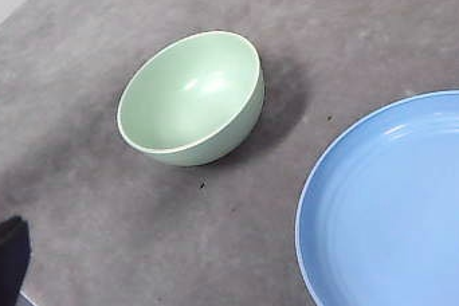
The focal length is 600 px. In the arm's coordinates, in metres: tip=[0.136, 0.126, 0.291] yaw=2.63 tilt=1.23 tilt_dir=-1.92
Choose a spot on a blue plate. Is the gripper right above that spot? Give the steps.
Blue plate: pixel (396, 192)
Going straight down, the gripper lands: below the image
Offset right in the image ≈ -0.004 m
Offset up in the image ≈ 0.195 m
Image right, in the arm's axes = (cos(yaw), sin(yaw)) = (cos(2.63), sin(2.63)) = (-0.872, 0.490)
Image up, in the arm's axes = (-sin(yaw), cos(yaw)) = (-0.490, -0.872)
Move = offset right * image right + offset up * image up = -0.004 * (-0.872, 0.490) + 0.195 * (-0.490, -0.872) = (-0.092, -0.172) m
Target = tip + move = (0.136, 0.126) + (-0.092, -0.172) = (0.044, -0.046) m
Length of the move = sqrt((-0.092)^2 + (-0.172)^2) = 0.195 m
Lined up (within 0.02 m)? 0.195 >= 0.02, so no
